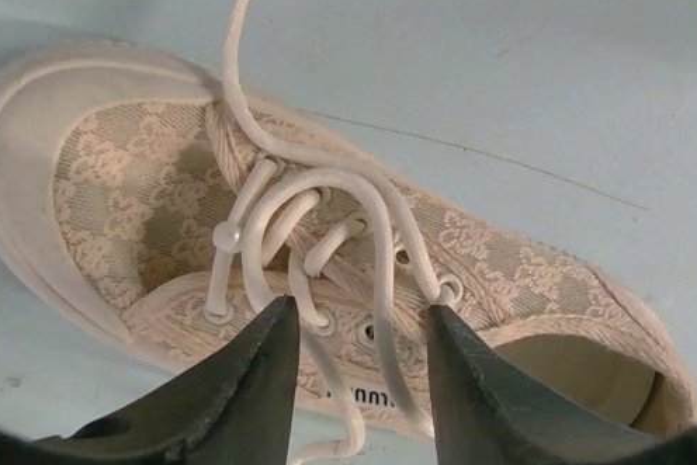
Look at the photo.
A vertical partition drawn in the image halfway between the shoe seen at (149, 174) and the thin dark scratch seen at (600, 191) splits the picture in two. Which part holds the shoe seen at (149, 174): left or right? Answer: left
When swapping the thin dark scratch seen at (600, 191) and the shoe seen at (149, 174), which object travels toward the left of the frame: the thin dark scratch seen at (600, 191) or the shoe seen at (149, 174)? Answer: the thin dark scratch
